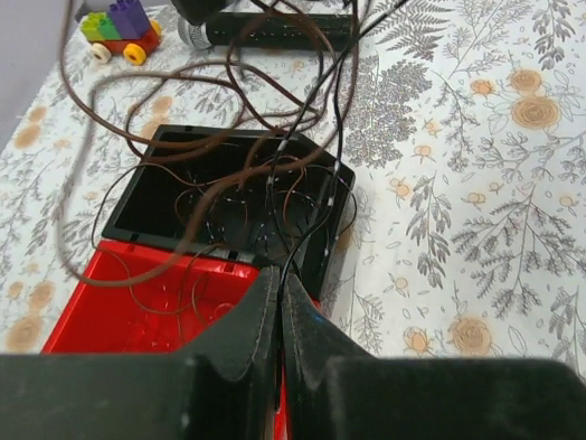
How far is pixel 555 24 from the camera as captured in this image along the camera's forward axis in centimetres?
45.1

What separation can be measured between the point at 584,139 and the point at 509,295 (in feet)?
0.53

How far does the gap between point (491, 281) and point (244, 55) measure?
39.3 centimetres

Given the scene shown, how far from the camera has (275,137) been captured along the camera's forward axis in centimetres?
36.1

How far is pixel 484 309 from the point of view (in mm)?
330

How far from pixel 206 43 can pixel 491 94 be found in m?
0.34

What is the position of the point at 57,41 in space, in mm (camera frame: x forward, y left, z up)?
(691, 376, 284)

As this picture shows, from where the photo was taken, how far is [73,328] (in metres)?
0.33

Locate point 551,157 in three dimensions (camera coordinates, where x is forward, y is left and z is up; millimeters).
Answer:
(378, -222, 54)

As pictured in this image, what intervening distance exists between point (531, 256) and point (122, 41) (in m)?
0.56

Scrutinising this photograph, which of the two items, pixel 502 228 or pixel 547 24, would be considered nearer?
pixel 502 228

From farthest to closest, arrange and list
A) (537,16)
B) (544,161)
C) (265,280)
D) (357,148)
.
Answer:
(537,16) → (357,148) → (544,161) → (265,280)

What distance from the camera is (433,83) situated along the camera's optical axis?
0.45 meters

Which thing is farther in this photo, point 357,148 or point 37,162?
point 37,162

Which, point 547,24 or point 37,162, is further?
point 37,162

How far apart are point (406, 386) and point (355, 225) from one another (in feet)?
1.19

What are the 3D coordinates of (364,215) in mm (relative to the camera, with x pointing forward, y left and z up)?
(395, -63, 4)

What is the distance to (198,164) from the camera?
1.331 ft

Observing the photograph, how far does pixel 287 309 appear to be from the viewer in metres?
0.10

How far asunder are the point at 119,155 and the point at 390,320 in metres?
0.37

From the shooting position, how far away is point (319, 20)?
49.4cm

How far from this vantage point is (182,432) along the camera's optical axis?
3.0cm

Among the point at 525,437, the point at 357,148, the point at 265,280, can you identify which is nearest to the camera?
the point at 525,437
